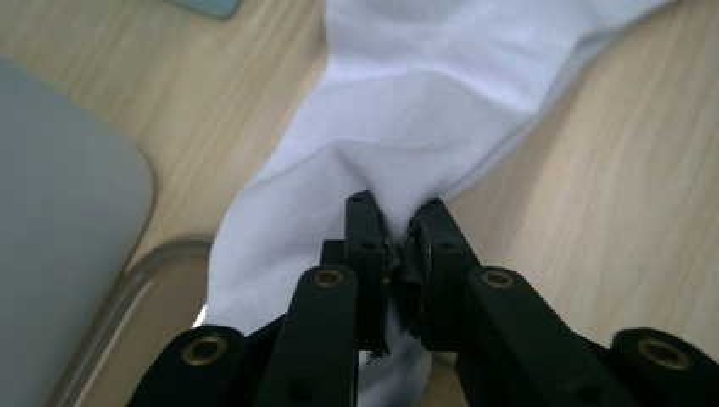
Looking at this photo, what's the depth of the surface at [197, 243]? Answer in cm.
14.0 cm

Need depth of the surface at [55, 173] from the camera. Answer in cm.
10.2 cm

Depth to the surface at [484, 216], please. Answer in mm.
130 mm

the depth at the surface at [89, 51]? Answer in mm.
170 mm

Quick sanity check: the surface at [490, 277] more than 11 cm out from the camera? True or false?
false

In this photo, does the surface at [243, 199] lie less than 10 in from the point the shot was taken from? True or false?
true

